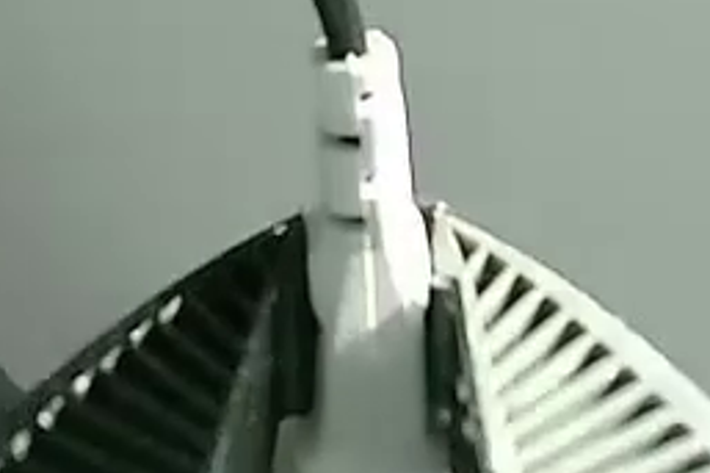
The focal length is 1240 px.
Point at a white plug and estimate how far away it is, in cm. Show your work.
Location: (368, 455)
Endpoints: (311, 273), (430, 264)
Apparent size = sqrt((430 - 311)^2 + (273 - 264)^2) = 119 px
Actual size ≈ 1.2 cm
Distance from the camera = focal length * actual size / apparent size = 1240 * 1.2 / 119 = 12.5 cm
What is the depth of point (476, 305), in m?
0.114
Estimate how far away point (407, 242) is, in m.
0.121
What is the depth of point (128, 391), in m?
0.101
